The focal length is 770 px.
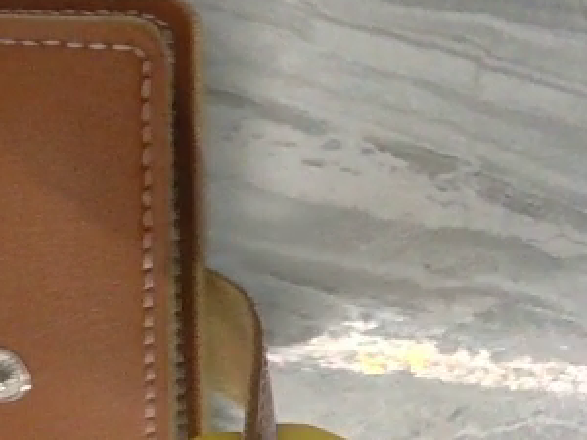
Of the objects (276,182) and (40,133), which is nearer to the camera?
(40,133)

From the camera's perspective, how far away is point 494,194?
0.114 metres

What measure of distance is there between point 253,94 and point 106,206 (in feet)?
0.099

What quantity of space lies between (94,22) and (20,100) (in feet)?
0.048

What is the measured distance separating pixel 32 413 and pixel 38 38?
5.6 cm

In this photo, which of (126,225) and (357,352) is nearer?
(126,225)

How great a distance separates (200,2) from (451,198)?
48mm

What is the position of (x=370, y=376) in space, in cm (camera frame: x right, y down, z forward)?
(1.2, 2.5, 12.7)

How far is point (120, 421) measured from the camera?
111 mm

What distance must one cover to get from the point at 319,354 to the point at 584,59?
0.061 m

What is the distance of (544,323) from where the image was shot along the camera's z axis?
0.119 m

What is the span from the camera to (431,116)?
0.112 m

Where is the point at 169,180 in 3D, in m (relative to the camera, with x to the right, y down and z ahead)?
(-0.016, -0.005, 0.098)

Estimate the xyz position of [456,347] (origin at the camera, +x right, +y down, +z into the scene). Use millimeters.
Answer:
(25, 20, 123)

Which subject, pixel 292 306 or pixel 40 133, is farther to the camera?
pixel 292 306

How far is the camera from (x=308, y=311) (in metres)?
0.126

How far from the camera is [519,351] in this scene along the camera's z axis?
12.1 centimetres

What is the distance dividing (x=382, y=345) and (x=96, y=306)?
47 mm

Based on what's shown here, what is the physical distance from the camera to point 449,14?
10.7 centimetres

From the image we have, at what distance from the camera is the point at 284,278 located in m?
0.125

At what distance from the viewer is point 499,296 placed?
0.389ft
